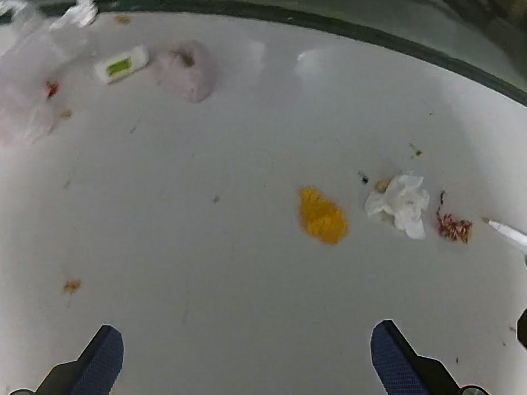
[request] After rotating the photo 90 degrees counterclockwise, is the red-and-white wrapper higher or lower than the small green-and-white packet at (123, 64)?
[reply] Higher
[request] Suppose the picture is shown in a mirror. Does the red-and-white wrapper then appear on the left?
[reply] Yes
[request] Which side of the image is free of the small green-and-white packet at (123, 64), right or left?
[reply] Right
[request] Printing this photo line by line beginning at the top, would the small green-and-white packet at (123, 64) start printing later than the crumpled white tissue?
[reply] No
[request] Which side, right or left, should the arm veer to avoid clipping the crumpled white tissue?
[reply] Left
